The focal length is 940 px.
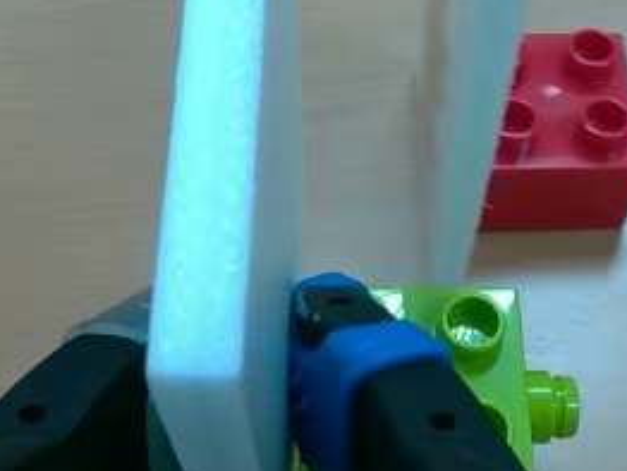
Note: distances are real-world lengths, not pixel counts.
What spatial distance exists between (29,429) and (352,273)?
10.4 cm

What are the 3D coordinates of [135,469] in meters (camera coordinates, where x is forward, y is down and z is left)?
(0.101, 0.025, 0.019)

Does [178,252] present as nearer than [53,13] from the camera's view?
Yes

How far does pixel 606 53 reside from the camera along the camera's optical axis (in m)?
0.175

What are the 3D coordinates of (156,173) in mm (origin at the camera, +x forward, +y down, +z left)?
(203, -13, 33)

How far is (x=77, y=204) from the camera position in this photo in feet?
0.655

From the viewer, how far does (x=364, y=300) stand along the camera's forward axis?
11.6 cm

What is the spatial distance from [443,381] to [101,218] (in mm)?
120

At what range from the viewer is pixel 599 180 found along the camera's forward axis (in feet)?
0.554

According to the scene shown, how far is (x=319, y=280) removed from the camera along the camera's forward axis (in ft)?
0.406

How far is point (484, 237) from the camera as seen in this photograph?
185 mm

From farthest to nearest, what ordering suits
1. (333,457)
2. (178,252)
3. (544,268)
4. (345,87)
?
(345,87), (544,268), (333,457), (178,252)

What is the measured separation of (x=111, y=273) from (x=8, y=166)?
3.7 cm

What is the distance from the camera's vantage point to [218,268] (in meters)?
0.073

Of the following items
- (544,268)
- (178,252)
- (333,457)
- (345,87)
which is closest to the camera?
(178,252)

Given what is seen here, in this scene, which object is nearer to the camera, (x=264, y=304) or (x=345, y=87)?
(x=264, y=304)

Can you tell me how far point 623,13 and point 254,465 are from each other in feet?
0.547

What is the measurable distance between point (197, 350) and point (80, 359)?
0.034 metres

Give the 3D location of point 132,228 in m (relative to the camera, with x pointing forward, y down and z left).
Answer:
(0.196, -0.001, 0.037)

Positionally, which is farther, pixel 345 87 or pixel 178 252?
pixel 345 87

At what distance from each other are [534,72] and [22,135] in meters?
0.111

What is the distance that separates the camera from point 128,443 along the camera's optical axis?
0.098 meters

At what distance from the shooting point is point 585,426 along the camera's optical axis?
0.165 metres
